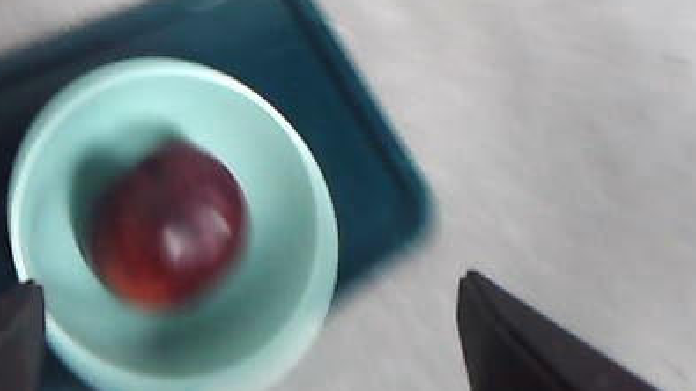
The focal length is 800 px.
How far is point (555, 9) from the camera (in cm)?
49.7
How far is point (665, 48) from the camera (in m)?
0.522
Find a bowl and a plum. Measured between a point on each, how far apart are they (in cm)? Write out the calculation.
Bowl: at (300, 196), depth ≈ 32.6 cm
Plum: at (171, 224), depth ≈ 29.3 cm
Difference across the image ≈ 4.9 cm
Depth difference = 32.6 − 29.3 = 3.3 cm
Straight-line distance = √(difference across the image² + depth difference²) = √(4.9² + 3.3²) = 5.9 cm
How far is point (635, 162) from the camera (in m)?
0.474
